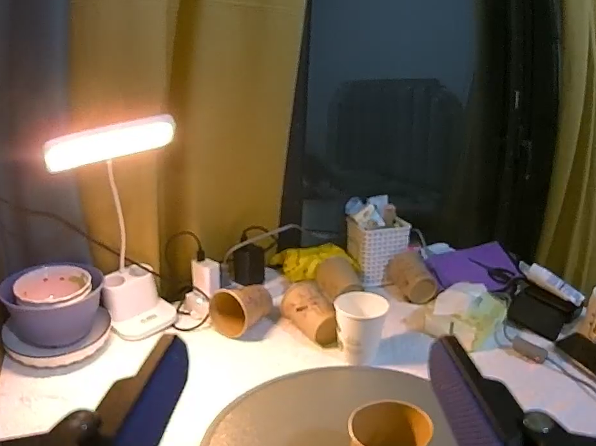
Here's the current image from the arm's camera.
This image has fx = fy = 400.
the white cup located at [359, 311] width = 5.8cm.
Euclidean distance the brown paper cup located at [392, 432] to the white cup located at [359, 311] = 21.9cm.
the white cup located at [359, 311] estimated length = 10.0cm.
